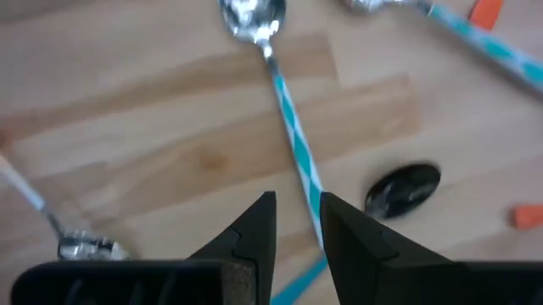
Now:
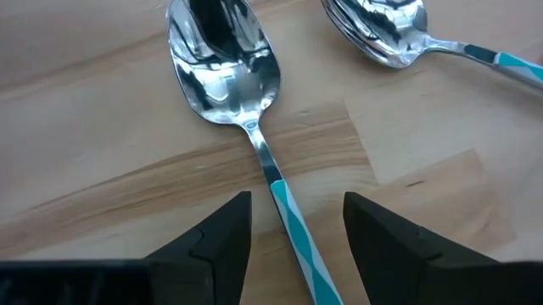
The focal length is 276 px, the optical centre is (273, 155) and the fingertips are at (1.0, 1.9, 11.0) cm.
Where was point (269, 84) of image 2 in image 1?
[277, 13]
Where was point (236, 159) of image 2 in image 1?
[252, 64]
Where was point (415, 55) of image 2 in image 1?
[380, 4]
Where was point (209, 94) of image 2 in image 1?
[240, 19]
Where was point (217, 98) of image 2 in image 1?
[245, 22]
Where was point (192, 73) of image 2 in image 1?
[229, 3]
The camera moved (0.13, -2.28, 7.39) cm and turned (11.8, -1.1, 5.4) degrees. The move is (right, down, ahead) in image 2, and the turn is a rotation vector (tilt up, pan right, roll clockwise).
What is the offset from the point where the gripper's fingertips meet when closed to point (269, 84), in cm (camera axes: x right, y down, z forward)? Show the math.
Same point in image 1: (277, 13)
Lens distortion: small
Corrected for the turn = (277, 13) rotated by (-11.8, 1.1, -5.4) degrees = (272, 79)
Parallax in y = 79 - 84 = -5 px, too small to triangulate
Depth by eye ≈ 11.7 cm
Right of the camera = (x - centre x) × depth / focal length = (269 - 273) × 11.7 / 276 = -0.2 cm
Down from the camera = (y - centre y) × depth / focal length = (84 - 155) × 11.7 / 276 = -3.0 cm
From the fingertips = (right, down, depth) - fingertips = (-0.2, -3.0, 11.7) - (1.0, 1.9, 11.0) = (-1.2, -4.9, 0.7) cm
Would closing now pinch that exact spot? no
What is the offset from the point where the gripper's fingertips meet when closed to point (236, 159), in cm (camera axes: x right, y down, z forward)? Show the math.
Same point in image 1: (252, 64)
Lens distortion: small
Corrected for the turn = (252, 64) rotated by (-11.8, 1.1, -5.4) degrees = (253, 126)
Parallax in y = 126 - 159 = -33 px
Pixels from centre = 126 - 155 = -29 px
Depth = (focal length × move down - pixels from centre × move ahead) / parallax = (276 × (-2.28) - (-29) × 7.39) / (-33) = (-629.28 - (-214.31)) / (-33) = -414.97 / (-33) = 12.6 cm
Right of the camera = (x - centre x) × depth / focal length = (236 - 273) × 12.6 / 276 = -1.7 cm
Down from the camera = (y - centre y) × depth / focal length = (159 - 155) × 12.6 / 276 = 0.2 cm
From the fingertips = (right, down, depth) - fingertips = (-1.7, 0.2, 12.6) - (1.0, 1.9, 11.0) = (-2.7, -1.7, 1.6) cm
Would closing now pinch that exact spot? no
